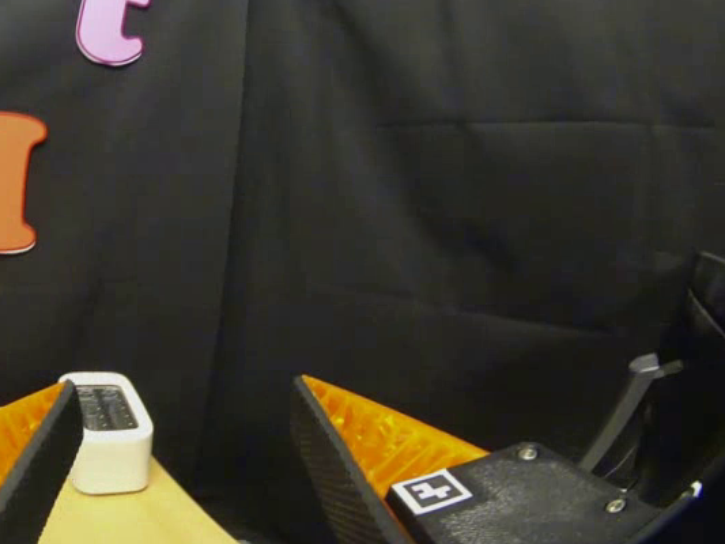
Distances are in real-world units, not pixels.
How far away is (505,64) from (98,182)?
78.7cm

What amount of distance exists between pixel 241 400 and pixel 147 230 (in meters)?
0.577

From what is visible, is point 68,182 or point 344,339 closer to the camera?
point 68,182

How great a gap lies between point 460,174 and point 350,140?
254mm

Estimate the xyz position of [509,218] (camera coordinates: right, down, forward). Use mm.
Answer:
(251, -85, 690)

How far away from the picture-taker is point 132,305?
80.5cm

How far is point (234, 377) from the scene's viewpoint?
42.76 inches

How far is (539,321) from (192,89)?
0.861 m

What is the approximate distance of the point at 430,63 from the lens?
708mm

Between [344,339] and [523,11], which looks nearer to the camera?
[523,11]

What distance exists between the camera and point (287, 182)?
0.935m

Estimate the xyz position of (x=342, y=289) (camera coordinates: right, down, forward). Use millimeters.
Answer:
(-41, 39, 892)

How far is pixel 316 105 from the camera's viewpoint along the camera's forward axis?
34.15 inches

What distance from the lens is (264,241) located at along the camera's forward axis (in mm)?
989

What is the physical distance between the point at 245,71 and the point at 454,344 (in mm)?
851

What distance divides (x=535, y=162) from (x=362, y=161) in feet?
1.153

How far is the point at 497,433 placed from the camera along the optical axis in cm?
72.4

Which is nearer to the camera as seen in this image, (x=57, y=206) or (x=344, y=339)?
(x=57, y=206)

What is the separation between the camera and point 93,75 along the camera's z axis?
618mm

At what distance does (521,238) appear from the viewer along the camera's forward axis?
68.3 centimetres

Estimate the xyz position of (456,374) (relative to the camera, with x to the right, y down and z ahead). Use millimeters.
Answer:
(185, 211, 767)
